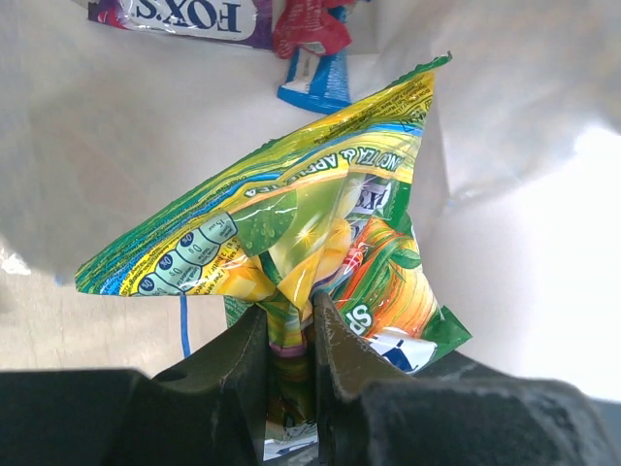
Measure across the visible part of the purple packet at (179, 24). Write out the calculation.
Real span ≈ 12.3 cm
Opposite edges: (108, 24), (271, 24)
Span in the image = 271 - 108 = 163 px
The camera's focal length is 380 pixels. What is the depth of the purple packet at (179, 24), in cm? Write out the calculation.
Depth = focal length × real span / span in the image = 380 × 12.3 / 163 = 28.7 cm
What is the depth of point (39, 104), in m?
0.27
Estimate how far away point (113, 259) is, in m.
0.11
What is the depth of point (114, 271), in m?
0.10
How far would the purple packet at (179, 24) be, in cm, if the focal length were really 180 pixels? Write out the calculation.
Depth = focal length × real span / span in the image = 180 × 12.3 / 163 = 13.6 cm
